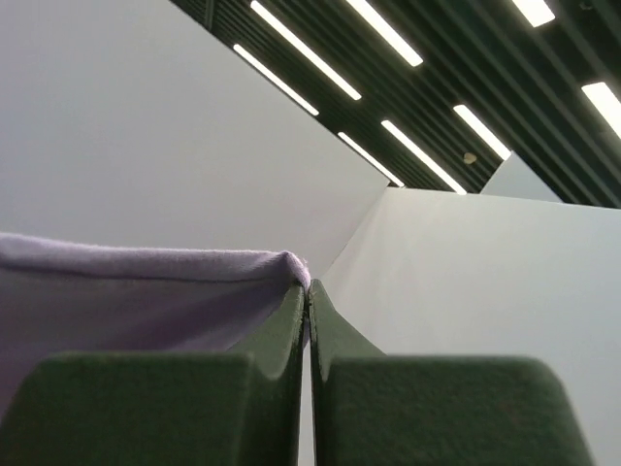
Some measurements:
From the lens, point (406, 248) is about 0.697 meters away.
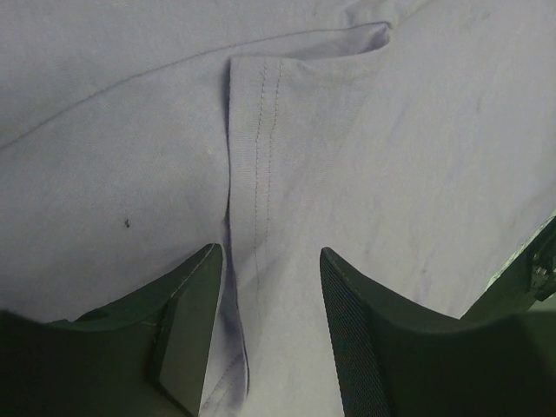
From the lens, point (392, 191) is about 0.222 meters away.
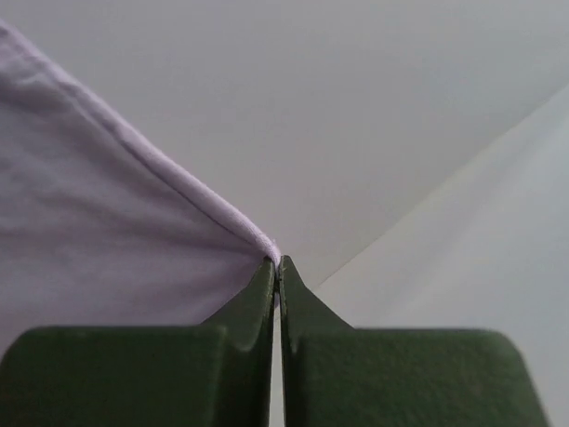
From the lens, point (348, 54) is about 0.632 meters away.
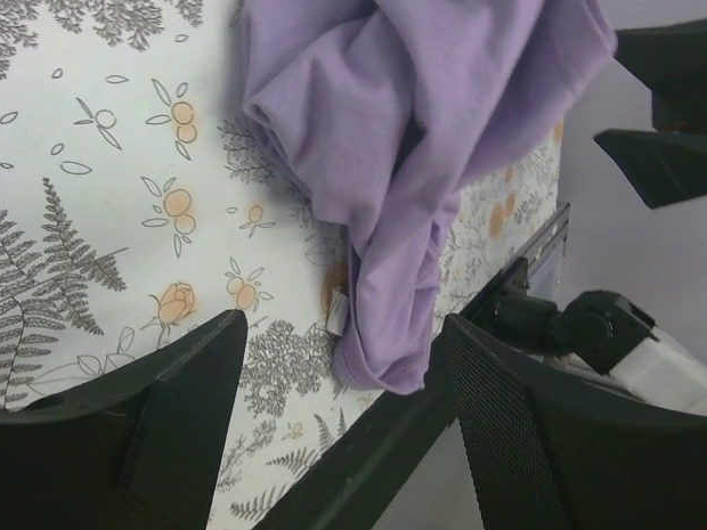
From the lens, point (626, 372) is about 0.416 meters away.
